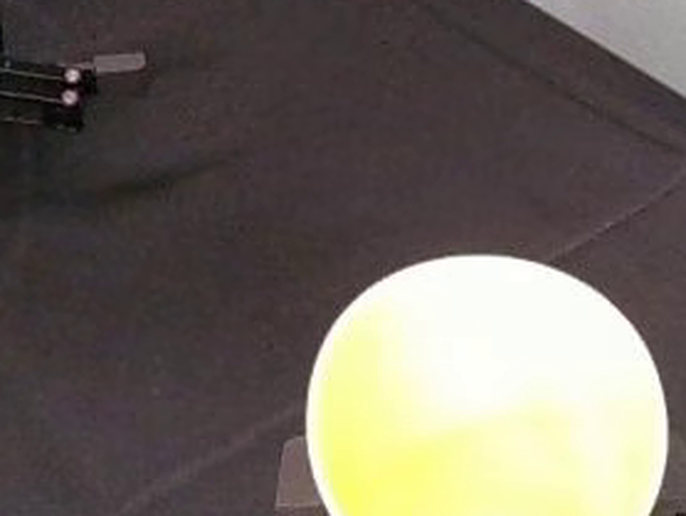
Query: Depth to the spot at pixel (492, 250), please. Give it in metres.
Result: 0.415 metres
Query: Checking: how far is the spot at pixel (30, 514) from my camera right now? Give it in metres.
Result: 0.335 metres
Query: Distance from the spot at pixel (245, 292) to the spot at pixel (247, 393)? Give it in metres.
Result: 0.053 metres
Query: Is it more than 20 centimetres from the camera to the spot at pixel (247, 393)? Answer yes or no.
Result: yes
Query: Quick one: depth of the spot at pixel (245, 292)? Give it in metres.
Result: 0.405 metres
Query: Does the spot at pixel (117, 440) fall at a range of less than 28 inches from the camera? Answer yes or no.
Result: yes
